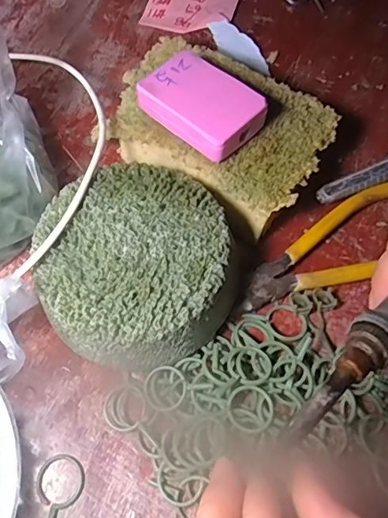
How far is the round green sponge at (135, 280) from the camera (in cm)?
25.8
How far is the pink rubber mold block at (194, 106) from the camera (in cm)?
27.6
